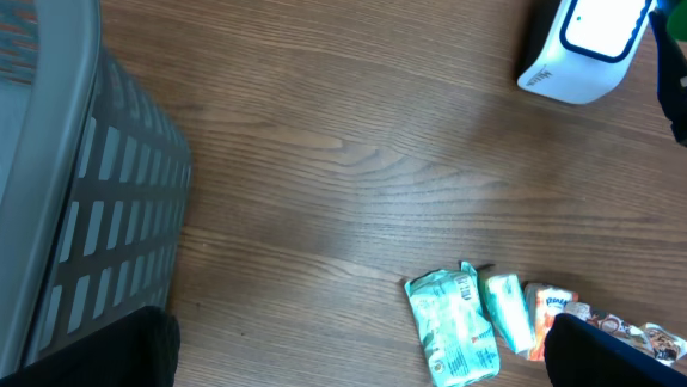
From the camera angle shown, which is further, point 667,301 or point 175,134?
point 667,301

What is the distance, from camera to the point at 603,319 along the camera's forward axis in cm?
38.3

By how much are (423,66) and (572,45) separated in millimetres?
144

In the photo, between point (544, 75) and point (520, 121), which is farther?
point (520, 121)

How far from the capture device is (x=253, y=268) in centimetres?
39.8

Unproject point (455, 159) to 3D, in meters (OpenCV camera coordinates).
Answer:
(0.122, -0.037, 0.416)

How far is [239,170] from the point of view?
40.0 centimetres

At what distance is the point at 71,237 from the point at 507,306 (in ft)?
1.136

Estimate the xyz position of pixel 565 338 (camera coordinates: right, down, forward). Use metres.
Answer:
(0.050, 0.033, 0.085)

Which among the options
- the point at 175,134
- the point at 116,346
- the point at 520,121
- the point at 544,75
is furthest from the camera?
the point at 520,121

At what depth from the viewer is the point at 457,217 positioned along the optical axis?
414mm

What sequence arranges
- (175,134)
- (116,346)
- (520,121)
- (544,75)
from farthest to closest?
(520,121)
(544,75)
(175,134)
(116,346)

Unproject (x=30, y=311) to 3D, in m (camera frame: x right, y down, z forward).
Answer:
(-0.101, 0.038, 0.128)

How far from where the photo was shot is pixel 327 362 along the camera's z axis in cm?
40.0

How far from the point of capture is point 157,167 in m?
0.269

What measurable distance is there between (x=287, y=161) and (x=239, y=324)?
17.2cm

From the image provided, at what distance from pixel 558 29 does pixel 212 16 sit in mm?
344

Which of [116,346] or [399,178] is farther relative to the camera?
[399,178]

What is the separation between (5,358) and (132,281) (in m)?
0.137

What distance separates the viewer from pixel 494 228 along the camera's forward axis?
0.416 m

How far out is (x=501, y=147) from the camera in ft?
1.378

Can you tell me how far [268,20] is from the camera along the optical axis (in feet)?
1.338

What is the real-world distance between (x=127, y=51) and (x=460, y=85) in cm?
34.8
